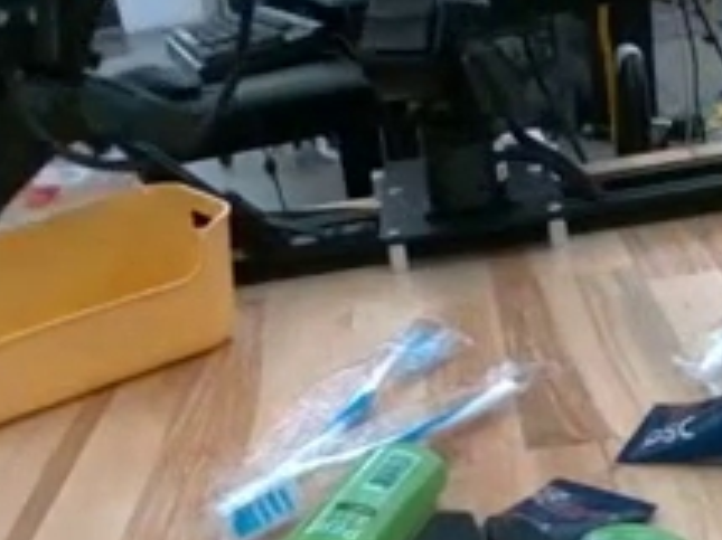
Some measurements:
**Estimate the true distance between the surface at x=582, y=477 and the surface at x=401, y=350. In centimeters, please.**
17 centimeters

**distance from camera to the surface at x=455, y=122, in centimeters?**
74 centimeters

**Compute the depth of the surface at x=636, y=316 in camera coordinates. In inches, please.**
24 inches

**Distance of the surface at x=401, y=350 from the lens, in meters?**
0.60 meters

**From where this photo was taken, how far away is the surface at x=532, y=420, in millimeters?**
505 millimeters

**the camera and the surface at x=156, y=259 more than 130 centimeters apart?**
no

